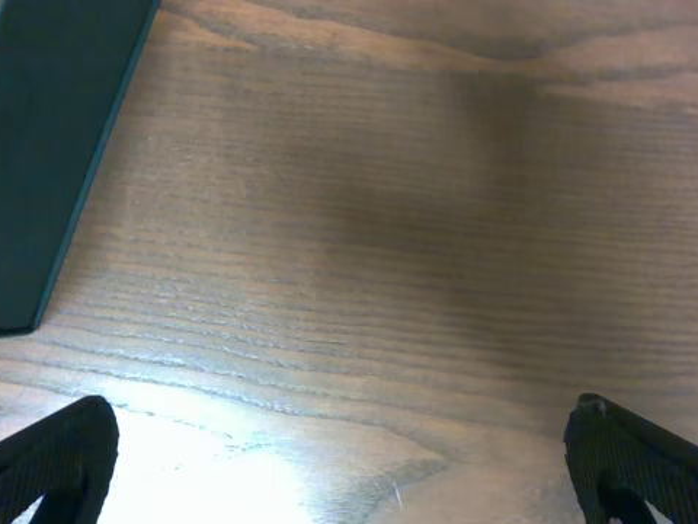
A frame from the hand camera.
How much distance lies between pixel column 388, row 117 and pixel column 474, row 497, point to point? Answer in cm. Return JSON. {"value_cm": 18.0}
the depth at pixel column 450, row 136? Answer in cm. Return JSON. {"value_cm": 23.1}
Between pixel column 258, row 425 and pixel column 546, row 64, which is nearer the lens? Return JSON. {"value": "pixel column 258, row 425"}
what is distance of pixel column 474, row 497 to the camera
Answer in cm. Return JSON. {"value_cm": 21.3}
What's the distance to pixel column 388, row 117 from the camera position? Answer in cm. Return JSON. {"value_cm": 22.9}
